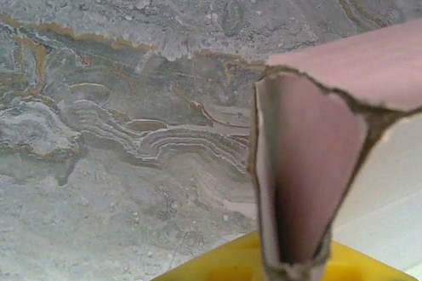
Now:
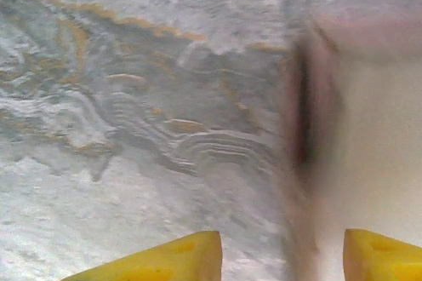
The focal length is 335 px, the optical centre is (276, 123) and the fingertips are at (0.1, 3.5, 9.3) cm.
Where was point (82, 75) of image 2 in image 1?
[44, 87]
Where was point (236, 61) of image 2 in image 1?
[187, 66]
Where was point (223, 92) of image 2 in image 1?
[178, 92]
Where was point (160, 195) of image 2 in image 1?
[127, 190]
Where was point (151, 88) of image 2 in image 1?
[112, 93]
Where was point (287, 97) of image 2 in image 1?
[231, 92]
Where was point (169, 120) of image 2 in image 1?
[131, 121]
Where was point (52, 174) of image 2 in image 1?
[15, 184]
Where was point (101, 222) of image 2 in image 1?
[69, 224]
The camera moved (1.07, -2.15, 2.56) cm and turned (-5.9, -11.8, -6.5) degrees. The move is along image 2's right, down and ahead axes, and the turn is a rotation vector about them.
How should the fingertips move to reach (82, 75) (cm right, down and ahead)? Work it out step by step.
Match in image 1: (44, 87)
Lens distortion: small
Without the rotation = (44, 87) rotated by (5.9, 11.8, 6.5) degrees = (138, 37)
Disparity in x = 138 - 82 = 56 px
Pixels from centre = 138 - 276 = -138 px
Depth = (focal length * move right - pixels from centre * move ahead) / disparity = (335 * 1.07 - (-138) * 2.56) / 56 = (358.45 - (-353.28)) / 56 = 711.73 / 56 = 12.7 cm
Right of the camera = (x - centre x) * depth / focal length = (82 - 276) * 12.7 / 335 = -7.4 cm
Down from the camera = (y - centre y) * depth / focal length = (75 - 123) * 12.7 / 335 = -1.8 cm
From the fingertips = (right, down, depth) - fingertips = (-7.4, -1.8, 12.7) - (0.1, 3.5, 9.3) = (-7.5, -5.3, 3.4) cm
Would the fingertips close on that exact spot? no
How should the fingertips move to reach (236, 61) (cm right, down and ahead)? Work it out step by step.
Match in image 1: (187, 66)
Lens distortion: small
Without the rotation = (187, 66) rotated by (5.9, 11.8, 6.5) degrees = (265, 26)
Disparity in y = 26 - 61 = -35 px
Pixels from centre = 26 - 123 = -97 px
Depth = (focal length * move down - pixels from centre * move ahead) / disparity = (335 * (-2.15) - (-97) * 2.56) / (-35) = (-720.25 - (-248.32)) / (-35) = -471.93 / (-35) = 13.5 cm
Right of the camera = (x - centre x) * depth / focal length = (236 - 276) * 13.5 / 335 = -1.6 cm
Down from the camera = (y - centre y) * depth / focal length = (61 - 123) * 13.5 / 335 = -2.5 cm
From the fingertips = (right, down, depth) - fingertips = (-1.6, -2.5, 13.5) - (0.1, 3.5, 9.3) = (-1.7, -6.0, 4.2) cm
Would the fingertips close on that exact spot? no
